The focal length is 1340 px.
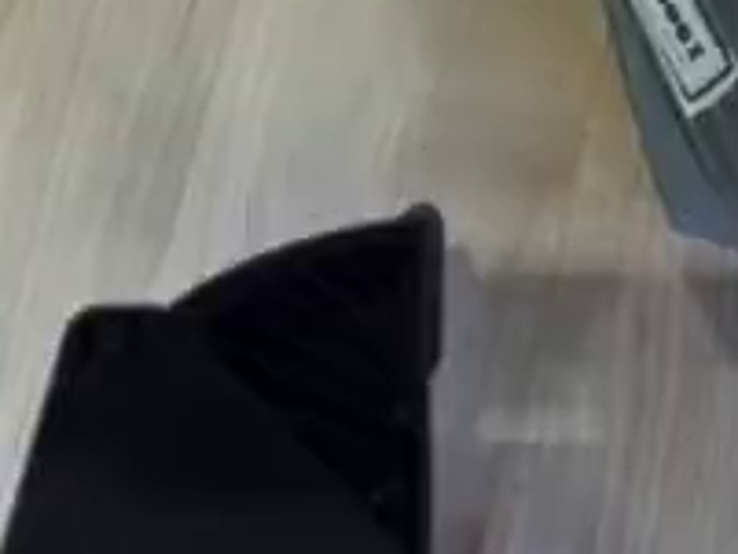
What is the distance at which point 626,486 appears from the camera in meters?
0.306

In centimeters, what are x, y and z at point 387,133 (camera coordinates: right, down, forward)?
(0.5, -3.5, 32.4)

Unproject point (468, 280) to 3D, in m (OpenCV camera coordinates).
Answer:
(0.024, 0.001, 0.317)

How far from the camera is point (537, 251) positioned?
0.315m

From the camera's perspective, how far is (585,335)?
0.311m

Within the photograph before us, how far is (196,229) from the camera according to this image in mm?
329

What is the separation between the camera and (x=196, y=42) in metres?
0.335

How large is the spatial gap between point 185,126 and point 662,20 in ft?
0.397

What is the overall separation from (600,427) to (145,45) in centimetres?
14.6

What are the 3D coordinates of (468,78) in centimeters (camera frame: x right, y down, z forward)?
(2.4, -4.8, 32.3)

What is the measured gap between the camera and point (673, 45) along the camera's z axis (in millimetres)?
281

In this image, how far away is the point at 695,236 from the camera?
308mm

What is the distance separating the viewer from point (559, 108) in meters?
0.319

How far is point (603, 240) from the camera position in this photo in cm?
31.3
